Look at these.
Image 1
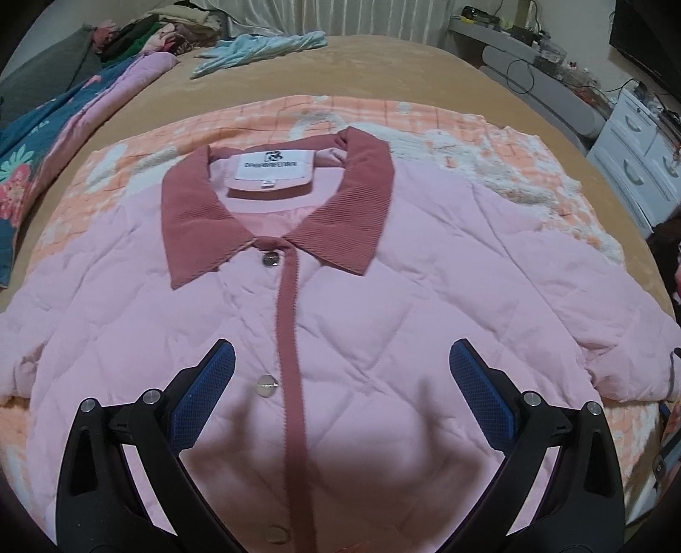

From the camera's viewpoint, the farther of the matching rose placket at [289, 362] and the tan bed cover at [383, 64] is the tan bed cover.
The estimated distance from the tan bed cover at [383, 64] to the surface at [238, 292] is 75.6 cm.
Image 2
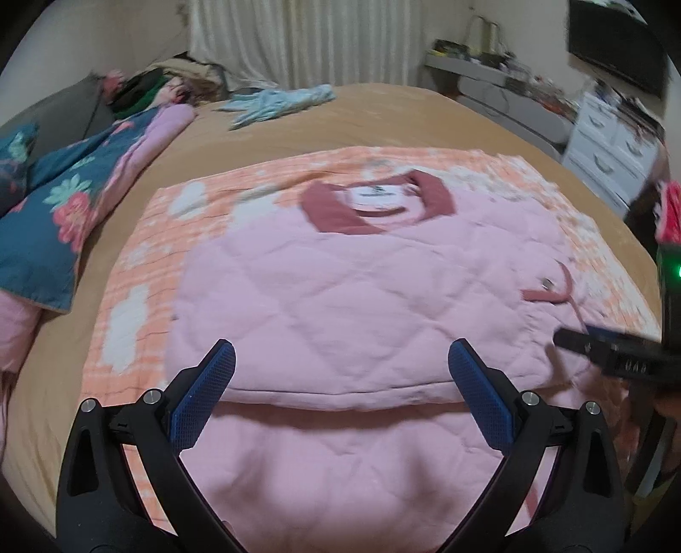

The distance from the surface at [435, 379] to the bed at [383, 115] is 87.4 cm.
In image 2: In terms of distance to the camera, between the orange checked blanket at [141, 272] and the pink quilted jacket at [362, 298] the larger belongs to the orange checked blanket.
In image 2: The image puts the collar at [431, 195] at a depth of 37.2 cm.
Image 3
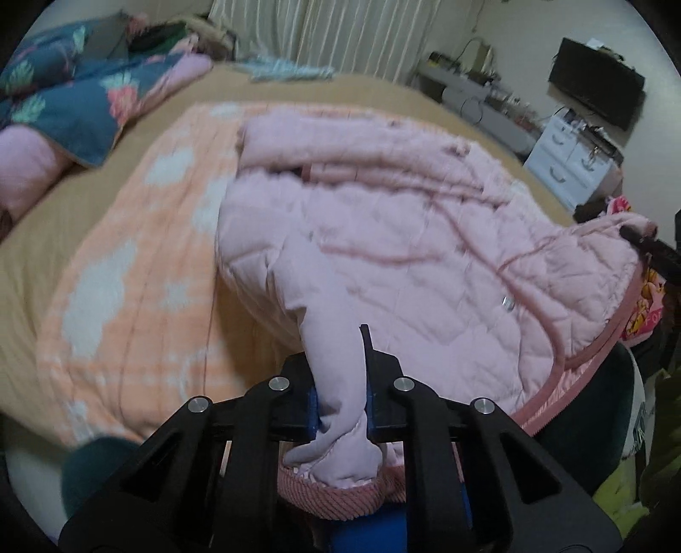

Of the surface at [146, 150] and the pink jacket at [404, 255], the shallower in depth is the pink jacket at [404, 255].
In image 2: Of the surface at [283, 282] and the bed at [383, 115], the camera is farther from the bed at [383, 115].
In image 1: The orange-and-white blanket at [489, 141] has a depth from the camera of 33.4 cm.
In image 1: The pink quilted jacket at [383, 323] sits 16.4 cm from the camera.
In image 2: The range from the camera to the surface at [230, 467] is 14.5 cm.
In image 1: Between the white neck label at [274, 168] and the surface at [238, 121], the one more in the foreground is the white neck label at [274, 168].
